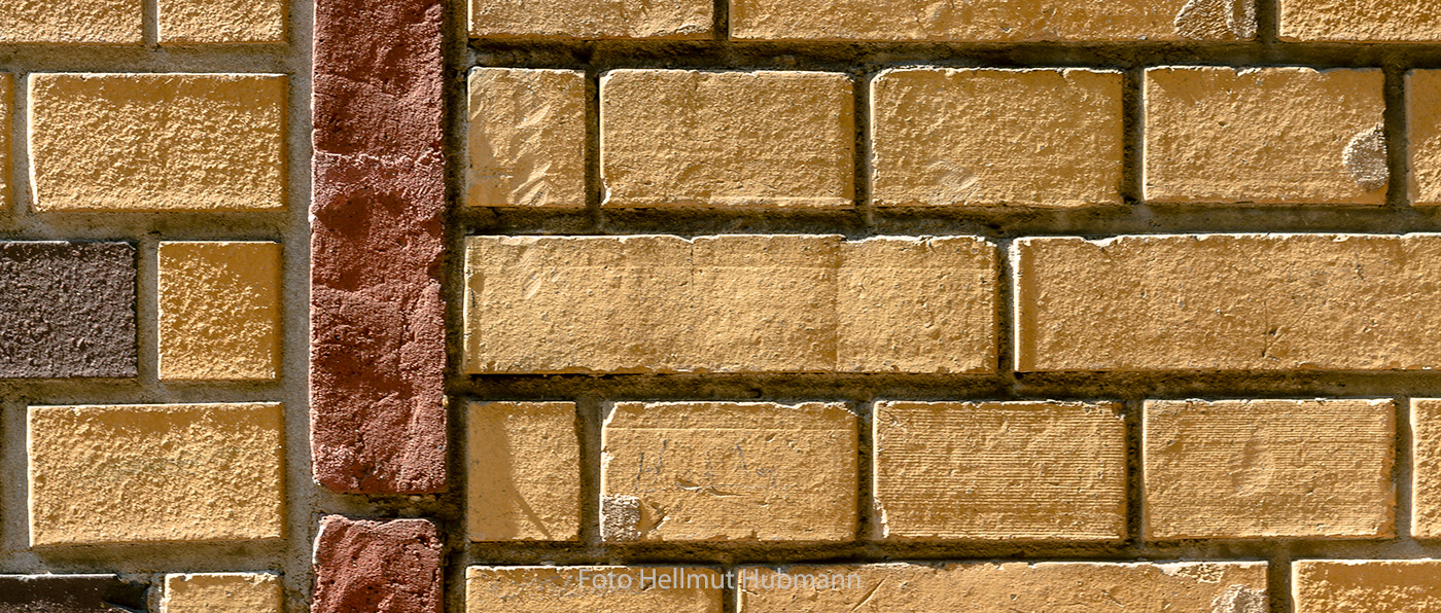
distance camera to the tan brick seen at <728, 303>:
47.3 centimetres
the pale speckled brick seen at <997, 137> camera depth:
47.8 centimetres
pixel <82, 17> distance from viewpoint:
47.8 centimetres
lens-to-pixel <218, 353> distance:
47.4 centimetres
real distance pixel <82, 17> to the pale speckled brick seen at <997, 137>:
43.8 centimetres
